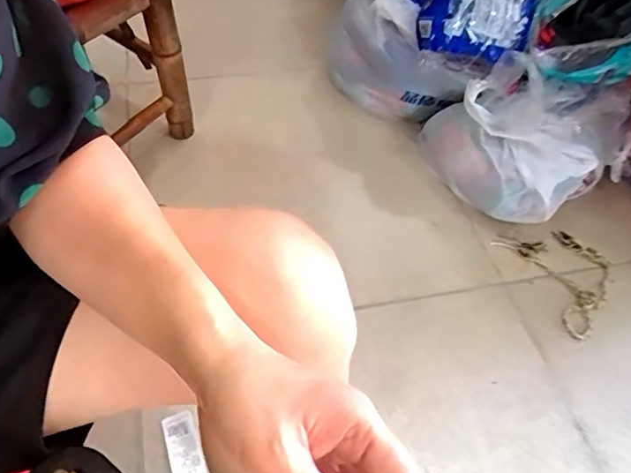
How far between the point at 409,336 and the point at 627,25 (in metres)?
0.598

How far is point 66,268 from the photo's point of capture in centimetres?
30.1

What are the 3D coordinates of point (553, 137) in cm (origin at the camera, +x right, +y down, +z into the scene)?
(41.4, -17.4, 90.6)

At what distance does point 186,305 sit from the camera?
267 mm

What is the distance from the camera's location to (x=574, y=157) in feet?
2.813

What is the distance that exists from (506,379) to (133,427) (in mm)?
530

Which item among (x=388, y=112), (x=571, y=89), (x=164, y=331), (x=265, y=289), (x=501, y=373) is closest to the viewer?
(x=164, y=331)

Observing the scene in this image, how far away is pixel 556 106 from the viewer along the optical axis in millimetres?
922

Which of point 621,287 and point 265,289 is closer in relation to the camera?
point 265,289

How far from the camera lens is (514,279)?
88.6cm

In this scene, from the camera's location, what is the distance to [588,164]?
33.38 inches

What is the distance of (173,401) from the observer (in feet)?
1.242

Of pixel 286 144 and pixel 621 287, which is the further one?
pixel 286 144

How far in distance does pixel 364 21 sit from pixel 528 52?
0.317 metres

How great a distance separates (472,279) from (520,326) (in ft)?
0.357

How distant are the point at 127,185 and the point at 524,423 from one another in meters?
0.667

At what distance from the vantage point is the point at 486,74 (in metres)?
0.915

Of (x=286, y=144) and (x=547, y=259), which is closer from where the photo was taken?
(x=547, y=259)

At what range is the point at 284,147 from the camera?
111.9 centimetres

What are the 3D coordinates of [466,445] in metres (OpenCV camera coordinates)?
(0.204, 0.282, 0.724)

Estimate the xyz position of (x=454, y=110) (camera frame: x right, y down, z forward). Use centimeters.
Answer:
(25.5, -23.2, 94.9)

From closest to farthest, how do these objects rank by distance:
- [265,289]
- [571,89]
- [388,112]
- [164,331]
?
[164,331] < [265,289] < [571,89] < [388,112]

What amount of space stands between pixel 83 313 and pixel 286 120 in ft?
2.952
